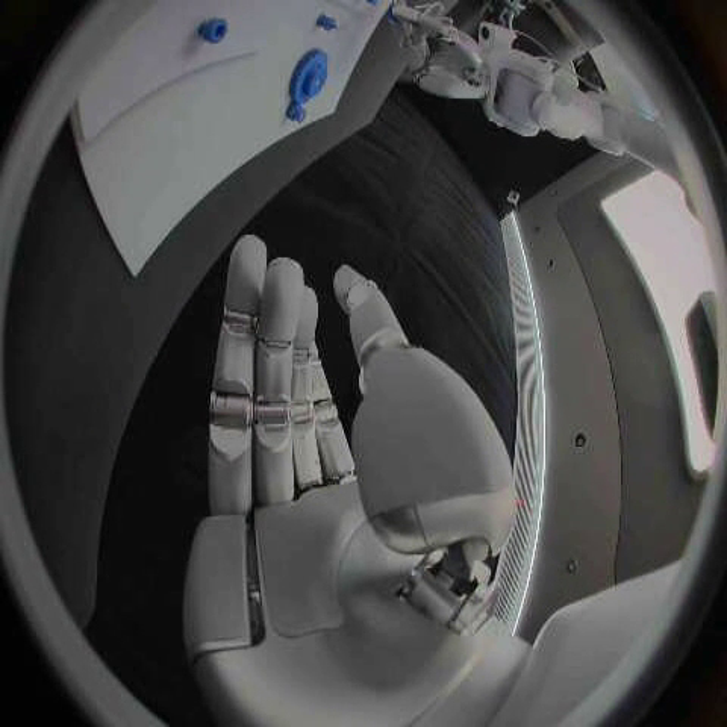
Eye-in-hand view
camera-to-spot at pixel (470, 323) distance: 103.1 cm
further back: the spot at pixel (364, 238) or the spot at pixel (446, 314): the spot at pixel (446, 314)
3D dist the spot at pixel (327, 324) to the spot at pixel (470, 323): 83.2 cm
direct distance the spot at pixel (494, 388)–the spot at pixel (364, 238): 97.1 cm
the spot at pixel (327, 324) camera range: 62.7 cm
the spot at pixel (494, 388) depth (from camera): 103.1 cm
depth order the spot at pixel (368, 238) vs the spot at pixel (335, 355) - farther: the spot at pixel (368, 238)
